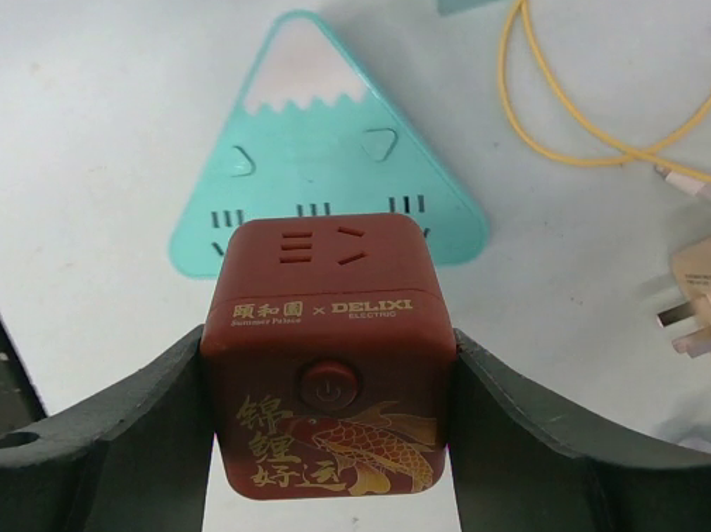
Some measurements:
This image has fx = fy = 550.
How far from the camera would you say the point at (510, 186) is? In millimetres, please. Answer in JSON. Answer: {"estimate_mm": 268}
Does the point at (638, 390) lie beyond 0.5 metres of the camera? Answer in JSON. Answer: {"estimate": false}
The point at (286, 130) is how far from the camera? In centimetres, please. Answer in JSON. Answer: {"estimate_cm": 24.4}
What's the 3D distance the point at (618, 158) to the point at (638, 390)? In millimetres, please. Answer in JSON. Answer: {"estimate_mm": 108}
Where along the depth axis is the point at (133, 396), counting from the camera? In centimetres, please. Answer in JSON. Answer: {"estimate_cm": 9.4}
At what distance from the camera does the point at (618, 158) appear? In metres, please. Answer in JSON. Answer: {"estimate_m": 0.258}
